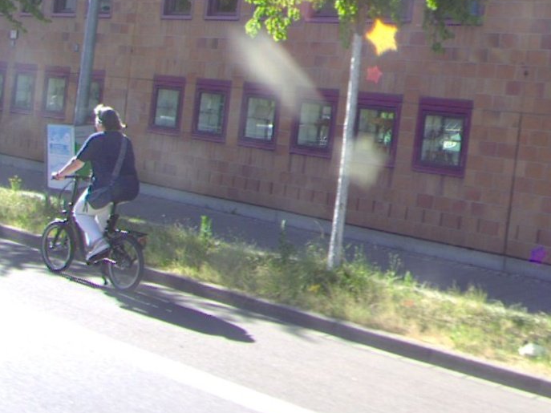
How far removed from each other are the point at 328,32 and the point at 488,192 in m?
3.72

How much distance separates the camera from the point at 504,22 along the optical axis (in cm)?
1000

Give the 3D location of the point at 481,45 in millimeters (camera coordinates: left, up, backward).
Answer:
(-2740, 2085, -10267)

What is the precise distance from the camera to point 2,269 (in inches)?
341

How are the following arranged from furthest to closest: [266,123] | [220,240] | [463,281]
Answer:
[266,123], [220,240], [463,281]

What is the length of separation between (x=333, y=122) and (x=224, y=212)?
2770 millimetres

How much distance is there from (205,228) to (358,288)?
3.05 m

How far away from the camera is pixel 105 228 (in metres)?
8.08

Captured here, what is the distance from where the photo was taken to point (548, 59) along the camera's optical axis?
31.3 ft

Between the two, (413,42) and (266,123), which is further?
(266,123)

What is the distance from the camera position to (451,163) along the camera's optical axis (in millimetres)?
10983

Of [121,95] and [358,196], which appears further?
[121,95]

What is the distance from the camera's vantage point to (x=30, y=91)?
18.6 meters

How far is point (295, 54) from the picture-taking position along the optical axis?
12704 millimetres

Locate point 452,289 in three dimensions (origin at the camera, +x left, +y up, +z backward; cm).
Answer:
(-194, -90, -859)

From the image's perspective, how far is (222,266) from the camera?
8920mm

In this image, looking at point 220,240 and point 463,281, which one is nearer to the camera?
point 463,281

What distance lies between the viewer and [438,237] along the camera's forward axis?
35.2 ft

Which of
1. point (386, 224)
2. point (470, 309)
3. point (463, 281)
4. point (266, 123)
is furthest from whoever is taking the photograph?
point (266, 123)

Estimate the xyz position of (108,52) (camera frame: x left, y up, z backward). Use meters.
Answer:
(3.09, 2.86, -16.19)

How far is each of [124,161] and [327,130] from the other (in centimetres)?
532

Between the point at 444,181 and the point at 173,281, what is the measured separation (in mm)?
4060

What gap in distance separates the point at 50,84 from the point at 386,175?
9019mm
